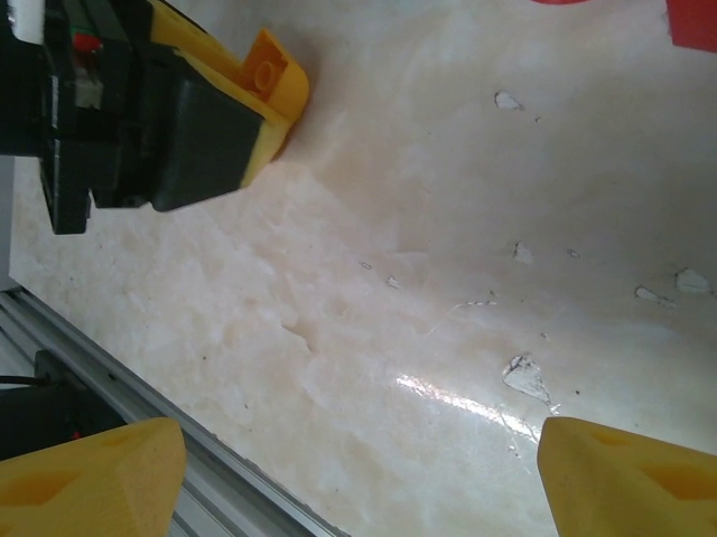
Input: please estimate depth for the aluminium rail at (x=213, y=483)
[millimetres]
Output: Looks like 270 millimetres.
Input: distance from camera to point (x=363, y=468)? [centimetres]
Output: Roughly 19.7 centimetres.
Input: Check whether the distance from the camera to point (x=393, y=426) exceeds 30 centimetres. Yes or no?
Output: No
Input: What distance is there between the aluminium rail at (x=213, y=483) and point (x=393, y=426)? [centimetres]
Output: roughly 15.0 centimetres
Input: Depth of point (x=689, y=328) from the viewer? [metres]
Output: It's 0.122 metres away.
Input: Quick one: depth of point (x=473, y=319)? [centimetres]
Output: About 16.3 centimetres.
